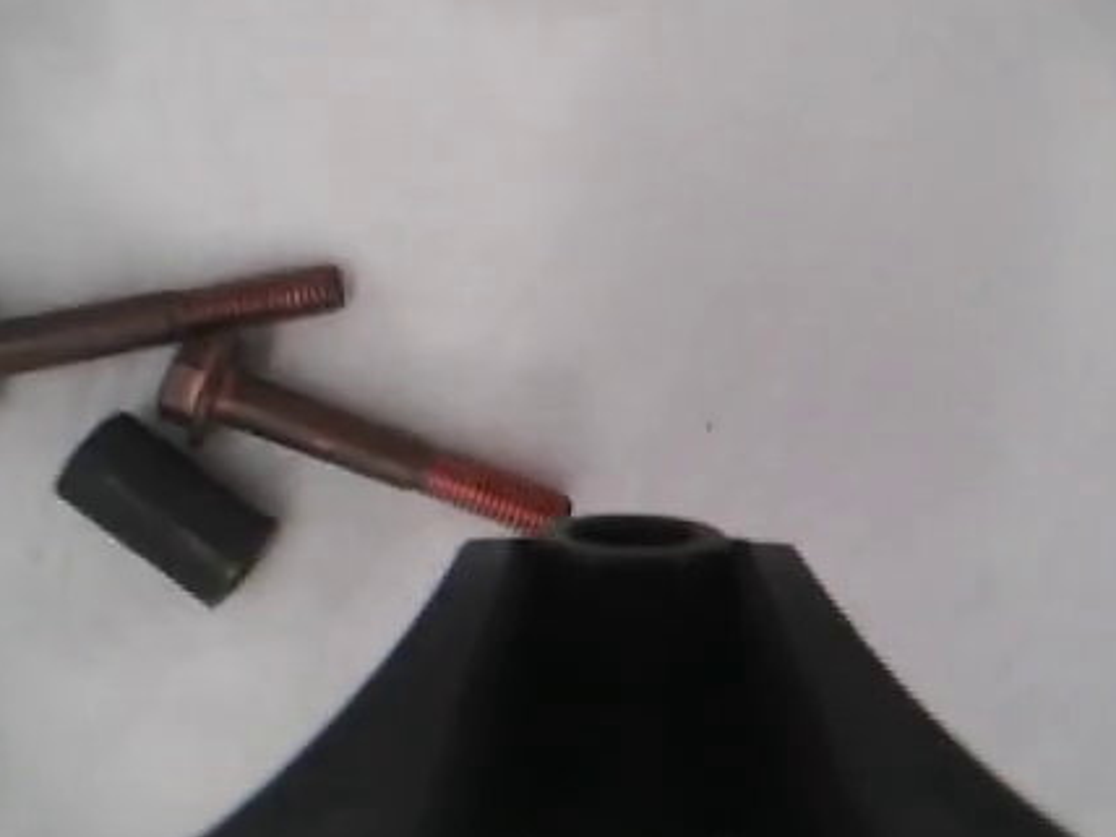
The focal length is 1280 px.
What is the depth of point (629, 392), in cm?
23.0
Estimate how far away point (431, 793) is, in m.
0.07
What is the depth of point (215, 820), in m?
0.22
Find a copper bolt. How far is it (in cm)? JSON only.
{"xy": [207, 395], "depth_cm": 20.7}
